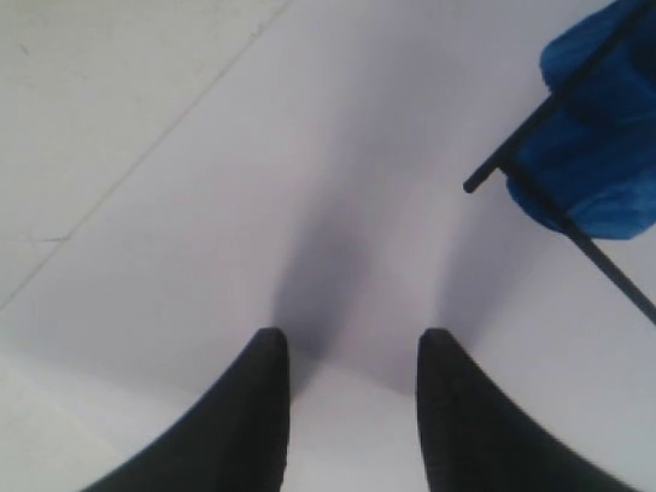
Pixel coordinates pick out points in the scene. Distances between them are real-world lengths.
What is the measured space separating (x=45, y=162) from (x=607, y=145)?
4.24 inches

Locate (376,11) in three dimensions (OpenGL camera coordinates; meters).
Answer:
(0.009, 0.045, -0.111)

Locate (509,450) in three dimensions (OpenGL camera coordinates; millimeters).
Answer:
(23, -26, -76)

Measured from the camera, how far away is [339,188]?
0.12 meters

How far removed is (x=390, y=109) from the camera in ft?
0.38

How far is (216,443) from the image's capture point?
0.08 metres

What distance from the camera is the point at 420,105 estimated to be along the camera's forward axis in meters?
0.11

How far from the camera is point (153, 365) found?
12.1 cm

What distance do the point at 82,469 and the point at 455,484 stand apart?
0.08 meters

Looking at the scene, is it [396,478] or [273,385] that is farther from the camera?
[396,478]

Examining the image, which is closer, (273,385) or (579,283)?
(273,385)

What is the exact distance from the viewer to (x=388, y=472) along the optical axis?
0.13 m

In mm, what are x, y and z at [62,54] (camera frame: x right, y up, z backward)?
(-50, 36, -111)

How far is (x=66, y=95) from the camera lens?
112 mm

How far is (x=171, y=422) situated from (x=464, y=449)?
0.215 feet

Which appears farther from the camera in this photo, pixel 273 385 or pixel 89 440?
pixel 89 440

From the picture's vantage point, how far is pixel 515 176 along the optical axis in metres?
0.12

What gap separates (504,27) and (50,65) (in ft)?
0.28

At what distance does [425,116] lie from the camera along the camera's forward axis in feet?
0.38

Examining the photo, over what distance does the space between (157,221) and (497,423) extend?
0.236ft

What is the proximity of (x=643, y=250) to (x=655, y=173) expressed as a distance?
0.02 meters
